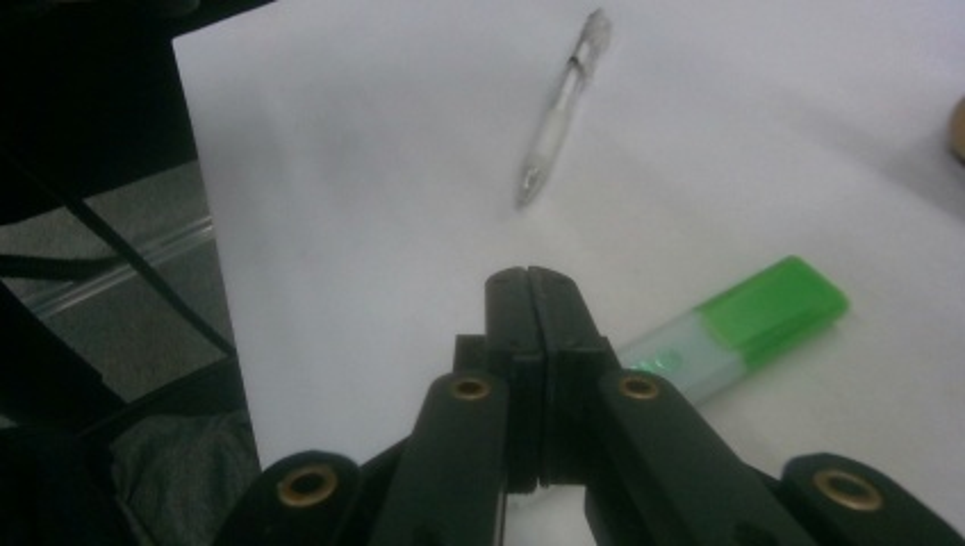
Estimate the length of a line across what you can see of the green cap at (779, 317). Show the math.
True size ≈ 2.3 cm
Endpoints: (753, 275), (795, 343)
Apparent size = sqrt((795 - 753)^2 + (343 - 275)^2) = 80 px
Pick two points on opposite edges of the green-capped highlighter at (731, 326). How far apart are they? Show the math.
True size ≈ 2.3 cm
Endpoints: (715, 296), (754, 368)
Apparent size = sqrt((754 - 715)^2 + (368 - 296)^2) = 82 px
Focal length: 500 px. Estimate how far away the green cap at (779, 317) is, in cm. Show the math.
Depth = focal length * true size / apparent size = 500 * 2.3 / 80 = 14.4 cm
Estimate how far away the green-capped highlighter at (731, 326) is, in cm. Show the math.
Depth = focal length * true size / apparent size = 500 * 2.3 / 82 = 14.0 cm
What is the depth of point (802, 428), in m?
0.137
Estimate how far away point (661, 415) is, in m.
0.063
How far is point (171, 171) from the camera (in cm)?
136.9
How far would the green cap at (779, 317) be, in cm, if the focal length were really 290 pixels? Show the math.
Depth = focal length * true size / apparent size = 290 * 2.3 / 80 = 8.3 cm
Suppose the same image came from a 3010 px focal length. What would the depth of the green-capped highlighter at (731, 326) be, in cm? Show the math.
Depth = focal length * true size / apparent size = 3010 * 2.3 / 82 = 84.4 cm
